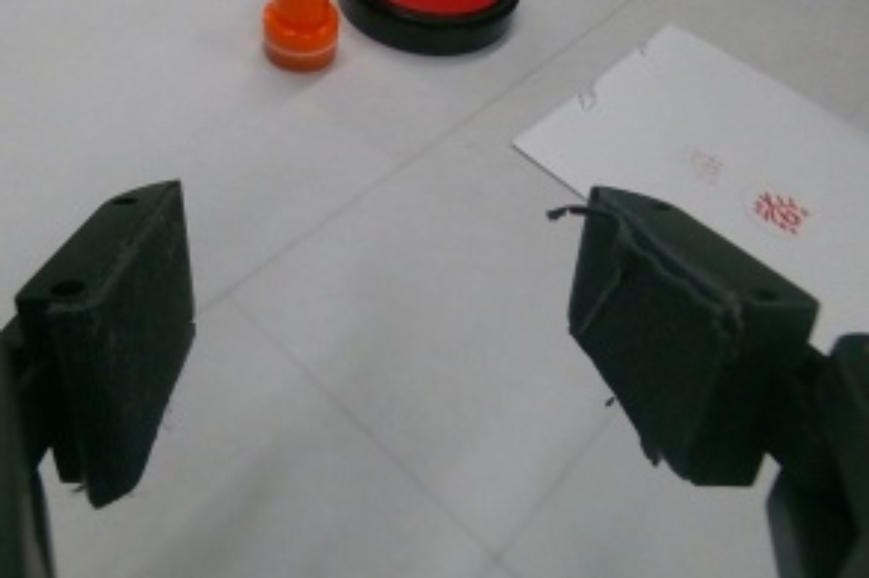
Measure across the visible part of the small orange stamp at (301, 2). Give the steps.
True size ≈ 2.0 cm
Edges: (268, 2), (330, 2)
Size in the image = 330 - 268 = 62 px
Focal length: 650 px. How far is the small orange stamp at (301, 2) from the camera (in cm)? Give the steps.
Distance = focal length · true size / size in the image = 650 · 2.0 / 62 = 21.0 cm
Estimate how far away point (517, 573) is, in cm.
13.7
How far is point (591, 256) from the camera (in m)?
0.106
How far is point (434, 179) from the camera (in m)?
0.198
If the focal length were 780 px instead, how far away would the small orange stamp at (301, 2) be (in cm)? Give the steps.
Distance = focal length · true size / size in the image = 780 · 2.0 / 62 = 25.2 cm
